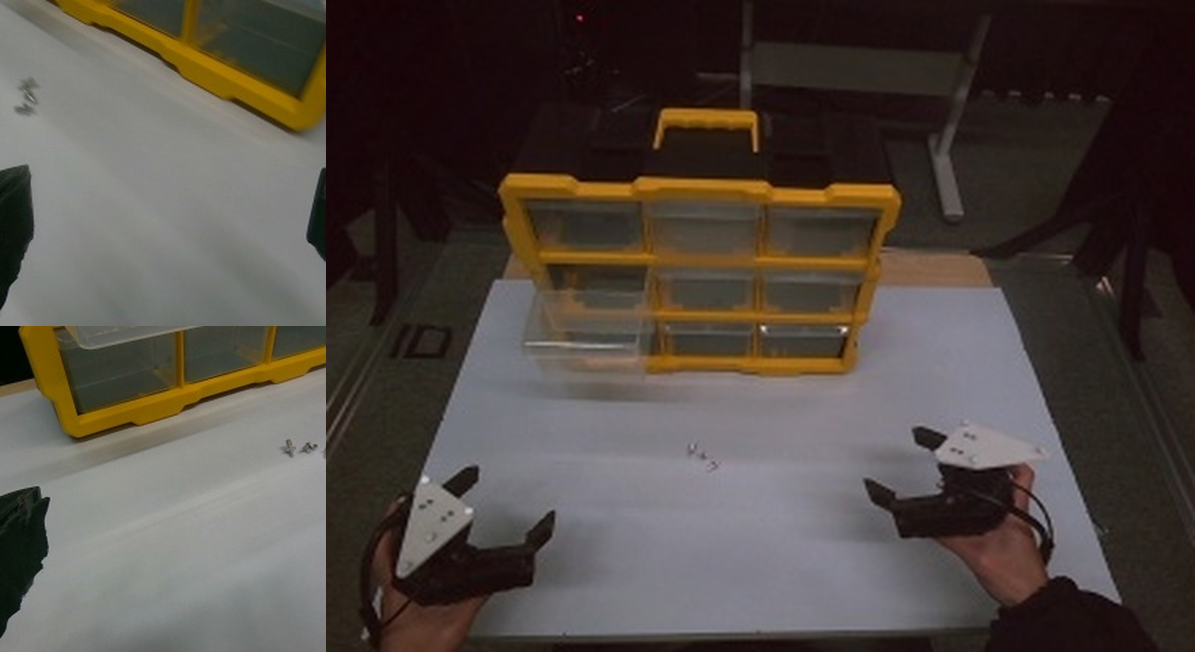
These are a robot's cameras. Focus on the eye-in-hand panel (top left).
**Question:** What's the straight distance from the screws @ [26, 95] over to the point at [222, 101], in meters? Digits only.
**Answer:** 0.177

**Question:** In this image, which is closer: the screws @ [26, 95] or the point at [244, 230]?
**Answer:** point at [244, 230]

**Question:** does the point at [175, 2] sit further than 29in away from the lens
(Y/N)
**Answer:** N

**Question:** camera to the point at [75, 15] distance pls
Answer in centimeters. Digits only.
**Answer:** 38.8

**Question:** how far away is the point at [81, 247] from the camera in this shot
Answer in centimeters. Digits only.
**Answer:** 20.2

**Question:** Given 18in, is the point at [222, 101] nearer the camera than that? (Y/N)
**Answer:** Y

